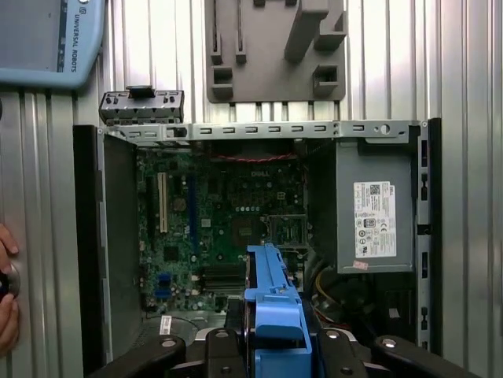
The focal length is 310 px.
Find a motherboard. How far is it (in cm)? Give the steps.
Location: (205, 208)
Edges: (139, 231), (310, 226)
Span in pixels = sqrt((310 - 139)^2 + (231 - 226)^2) = 171 px
Real span: about 24.9 cm
Distance = focal length * real span / span in pixels = 310 * 24.9 / 171 = 45.1 cm
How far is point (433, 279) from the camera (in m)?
0.31
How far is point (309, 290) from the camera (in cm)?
45.3
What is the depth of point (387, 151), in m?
0.32
